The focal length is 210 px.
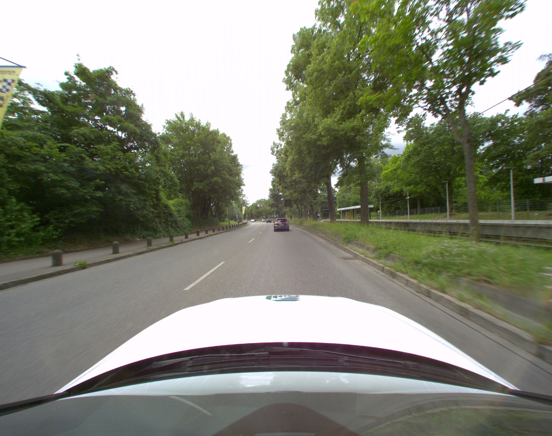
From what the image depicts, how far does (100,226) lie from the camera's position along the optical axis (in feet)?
49.0

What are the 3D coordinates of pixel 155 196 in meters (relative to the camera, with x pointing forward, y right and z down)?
(18.26, -10.95, -1.74)

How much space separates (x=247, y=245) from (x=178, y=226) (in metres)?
12.3

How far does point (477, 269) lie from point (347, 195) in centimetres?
7030

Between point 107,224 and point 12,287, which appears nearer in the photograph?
point 12,287

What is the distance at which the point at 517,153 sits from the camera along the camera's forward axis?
2010 centimetres

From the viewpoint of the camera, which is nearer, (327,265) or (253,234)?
(327,265)

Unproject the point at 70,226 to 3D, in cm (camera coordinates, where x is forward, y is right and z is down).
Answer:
(1090, -1106, 51)

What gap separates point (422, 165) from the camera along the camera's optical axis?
93.4ft

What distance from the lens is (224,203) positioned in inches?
1976

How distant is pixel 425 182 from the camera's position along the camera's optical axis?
113 feet

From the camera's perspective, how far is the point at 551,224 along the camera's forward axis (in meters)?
12.1

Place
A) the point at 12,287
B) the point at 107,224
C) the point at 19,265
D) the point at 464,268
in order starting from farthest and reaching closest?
1. the point at 107,224
2. the point at 19,265
3. the point at 12,287
4. the point at 464,268

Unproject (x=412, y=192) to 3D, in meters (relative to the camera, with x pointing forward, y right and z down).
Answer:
(33.05, 21.28, -3.86)

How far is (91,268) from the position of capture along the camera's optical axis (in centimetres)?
755

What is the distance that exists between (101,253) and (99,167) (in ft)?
15.4

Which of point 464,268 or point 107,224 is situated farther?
point 107,224

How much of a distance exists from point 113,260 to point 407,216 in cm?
3773

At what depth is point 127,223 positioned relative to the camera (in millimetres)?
17030

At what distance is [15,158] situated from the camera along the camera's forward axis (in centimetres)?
984

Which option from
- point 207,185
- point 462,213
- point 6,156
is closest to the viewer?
point 6,156

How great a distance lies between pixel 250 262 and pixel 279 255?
1565 mm

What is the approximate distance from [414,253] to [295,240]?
919cm
